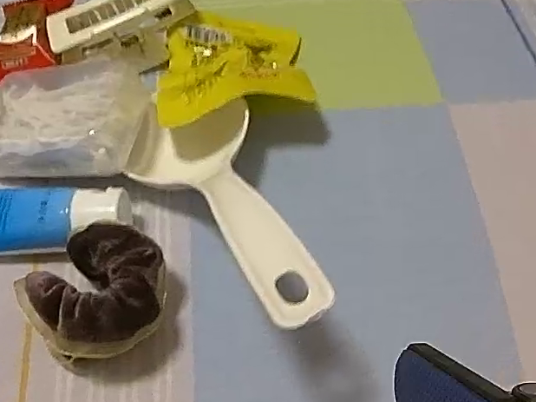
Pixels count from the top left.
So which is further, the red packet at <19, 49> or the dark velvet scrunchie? red packet
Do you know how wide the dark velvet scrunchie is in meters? 0.059
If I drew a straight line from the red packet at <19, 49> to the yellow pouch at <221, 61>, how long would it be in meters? 0.121
